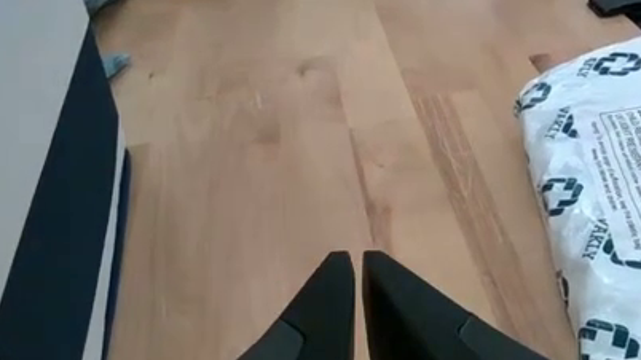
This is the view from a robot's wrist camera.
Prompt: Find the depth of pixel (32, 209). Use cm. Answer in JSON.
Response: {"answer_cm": 19.6}

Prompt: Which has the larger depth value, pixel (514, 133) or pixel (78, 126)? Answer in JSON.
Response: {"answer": "pixel (514, 133)"}

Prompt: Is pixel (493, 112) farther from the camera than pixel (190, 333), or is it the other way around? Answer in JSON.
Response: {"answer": "pixel (493, 112)"}

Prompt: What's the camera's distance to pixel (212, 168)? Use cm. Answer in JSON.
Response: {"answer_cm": 33.8}

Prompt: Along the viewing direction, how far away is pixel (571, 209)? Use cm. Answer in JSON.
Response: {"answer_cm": 23.2}

